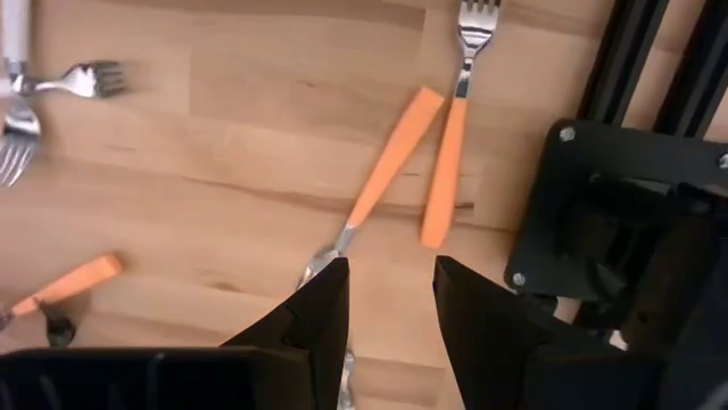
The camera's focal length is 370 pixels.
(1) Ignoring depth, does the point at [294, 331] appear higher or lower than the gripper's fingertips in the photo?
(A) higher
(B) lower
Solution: (B) lower
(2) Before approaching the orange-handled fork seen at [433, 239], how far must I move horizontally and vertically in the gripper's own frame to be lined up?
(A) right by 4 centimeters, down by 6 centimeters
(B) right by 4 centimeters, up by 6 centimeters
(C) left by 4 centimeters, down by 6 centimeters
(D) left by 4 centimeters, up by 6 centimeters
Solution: (A) right by 4 centimeters, down by 6 centimeters
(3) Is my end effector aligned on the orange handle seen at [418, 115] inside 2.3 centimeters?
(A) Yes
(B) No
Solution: (B) No
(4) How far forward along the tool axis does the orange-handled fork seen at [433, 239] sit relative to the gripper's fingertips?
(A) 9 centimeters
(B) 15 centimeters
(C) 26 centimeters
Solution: (B) 15 centimeters
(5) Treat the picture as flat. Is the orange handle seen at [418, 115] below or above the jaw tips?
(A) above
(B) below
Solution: (A) above
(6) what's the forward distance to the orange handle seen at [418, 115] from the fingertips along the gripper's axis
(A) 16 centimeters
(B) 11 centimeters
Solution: (A) 16 centimeters
